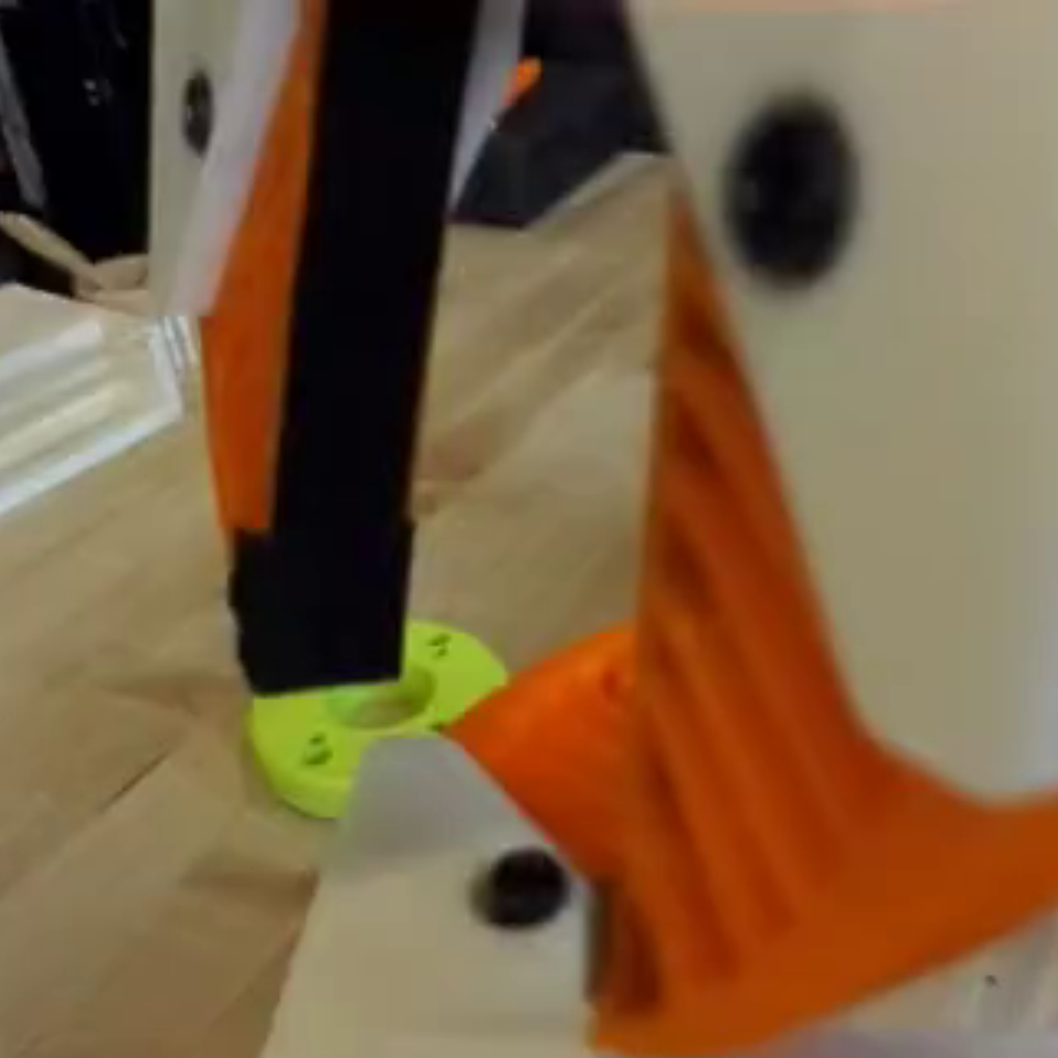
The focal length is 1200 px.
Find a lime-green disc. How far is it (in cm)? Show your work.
Position in the image: (321, 726)
Opposite edges: (267, 781), (455, 631)
Apparent size = sqrt((455 - 267)**2 + (781 - 631)**2) = 241 px
True size ~ 8.7 cm
Distance from the camera = focal length * true size / apparent size = 1200 * 8.7 / 241 = 43.3 cm
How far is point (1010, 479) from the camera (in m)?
0.061
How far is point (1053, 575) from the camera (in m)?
0.061
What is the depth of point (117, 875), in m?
0.375
